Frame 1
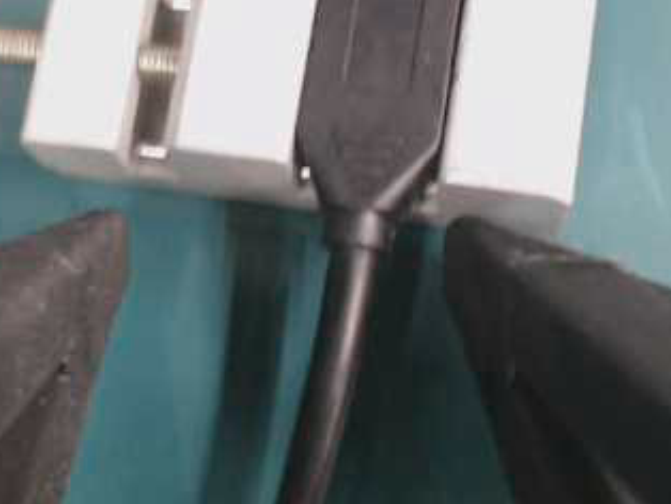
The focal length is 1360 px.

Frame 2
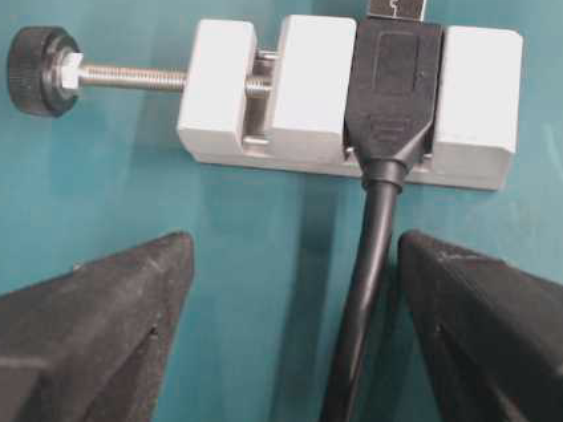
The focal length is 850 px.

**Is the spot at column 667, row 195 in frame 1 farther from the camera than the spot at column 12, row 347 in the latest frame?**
yep

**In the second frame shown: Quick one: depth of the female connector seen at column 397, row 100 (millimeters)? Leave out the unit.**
152

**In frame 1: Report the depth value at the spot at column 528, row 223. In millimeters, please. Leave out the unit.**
154

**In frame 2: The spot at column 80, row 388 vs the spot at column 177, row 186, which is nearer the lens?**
spot at column 80, row 388

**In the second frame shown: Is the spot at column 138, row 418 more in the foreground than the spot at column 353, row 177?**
yep

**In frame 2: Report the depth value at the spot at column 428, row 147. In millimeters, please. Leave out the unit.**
156

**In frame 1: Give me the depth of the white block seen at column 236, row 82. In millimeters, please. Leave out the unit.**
148

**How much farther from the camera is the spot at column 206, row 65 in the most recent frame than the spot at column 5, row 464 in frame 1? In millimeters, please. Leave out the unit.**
30

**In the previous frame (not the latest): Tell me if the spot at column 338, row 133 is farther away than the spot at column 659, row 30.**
nope

